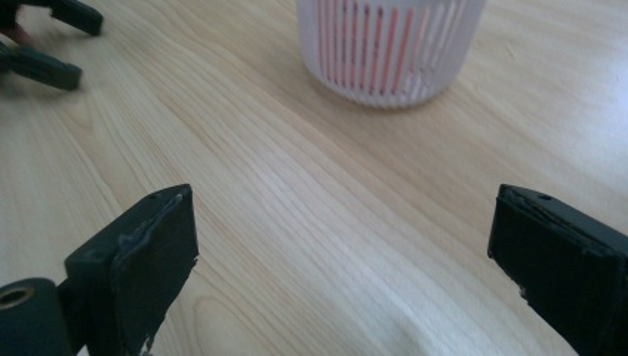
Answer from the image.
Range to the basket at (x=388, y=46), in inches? 7.1 in
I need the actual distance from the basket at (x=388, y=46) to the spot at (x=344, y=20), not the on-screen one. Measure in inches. 1.2 in
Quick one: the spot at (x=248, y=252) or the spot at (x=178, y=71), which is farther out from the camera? The spot at (x=178, y=71)
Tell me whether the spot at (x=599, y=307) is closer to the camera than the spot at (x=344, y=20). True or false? True
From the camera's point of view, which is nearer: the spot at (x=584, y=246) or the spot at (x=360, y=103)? The spot at (x=584, y=246)
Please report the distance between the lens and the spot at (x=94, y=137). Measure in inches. 9.5 in
